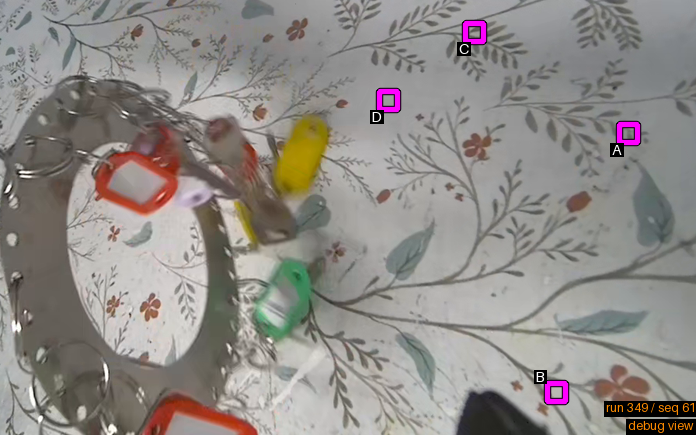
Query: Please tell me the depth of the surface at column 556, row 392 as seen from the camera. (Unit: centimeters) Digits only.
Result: 25
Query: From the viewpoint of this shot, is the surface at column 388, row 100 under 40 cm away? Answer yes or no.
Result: Yes
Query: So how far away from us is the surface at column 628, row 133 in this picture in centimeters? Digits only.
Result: 26
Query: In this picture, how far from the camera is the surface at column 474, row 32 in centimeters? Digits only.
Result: 30
